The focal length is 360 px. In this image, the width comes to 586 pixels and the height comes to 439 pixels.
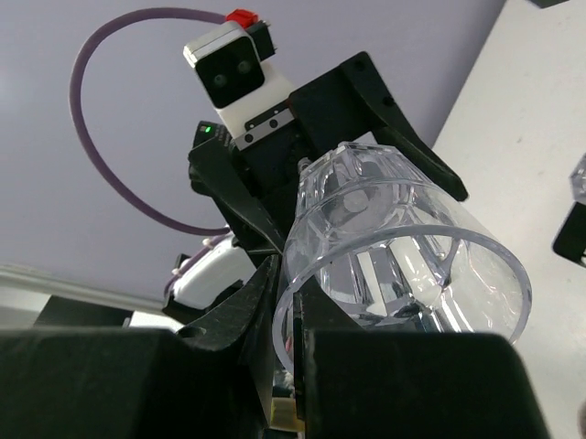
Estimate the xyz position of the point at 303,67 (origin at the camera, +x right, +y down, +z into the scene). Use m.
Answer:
(0.006, -0.302, 0.721)

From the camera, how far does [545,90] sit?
552mm

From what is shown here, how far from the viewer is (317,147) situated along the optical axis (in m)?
0.247

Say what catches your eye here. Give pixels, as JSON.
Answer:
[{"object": "clear glass", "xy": [403, 242]}]

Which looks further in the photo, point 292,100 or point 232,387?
point 292,100

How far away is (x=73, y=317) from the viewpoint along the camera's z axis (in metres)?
0.861

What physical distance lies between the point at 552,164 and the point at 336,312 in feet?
1.824

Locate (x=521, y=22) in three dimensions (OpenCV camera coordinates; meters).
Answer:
(0.396, -0.350, 0.639)

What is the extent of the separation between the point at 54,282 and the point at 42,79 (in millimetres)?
430

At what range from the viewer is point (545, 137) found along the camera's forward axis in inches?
20.82

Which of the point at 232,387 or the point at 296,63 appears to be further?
the point at 296,63

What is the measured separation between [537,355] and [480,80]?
51.3cm

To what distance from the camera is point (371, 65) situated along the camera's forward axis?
0.767ft

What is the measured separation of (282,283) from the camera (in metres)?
0.119

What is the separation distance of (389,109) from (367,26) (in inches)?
22.91

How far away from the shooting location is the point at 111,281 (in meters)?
0.831

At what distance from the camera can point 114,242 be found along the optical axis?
796 millimetres

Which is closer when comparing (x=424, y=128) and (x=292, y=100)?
(x=292, y=100)
